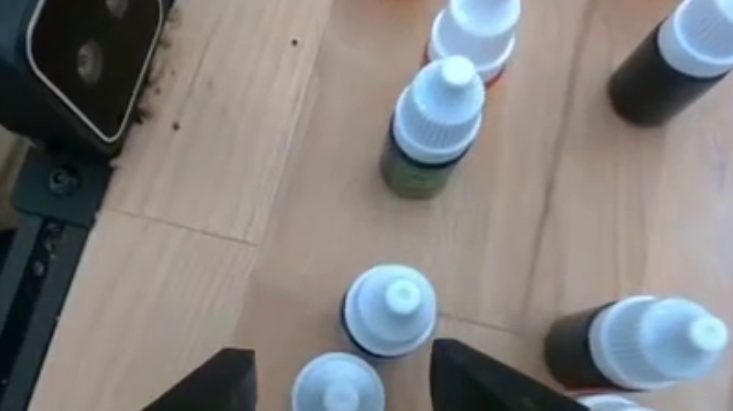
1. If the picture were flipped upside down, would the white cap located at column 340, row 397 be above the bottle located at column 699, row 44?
Yes.
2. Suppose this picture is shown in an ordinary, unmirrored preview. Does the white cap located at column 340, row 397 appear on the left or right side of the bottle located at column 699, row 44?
Left.
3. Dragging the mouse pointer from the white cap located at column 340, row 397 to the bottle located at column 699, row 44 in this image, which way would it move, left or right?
Right.
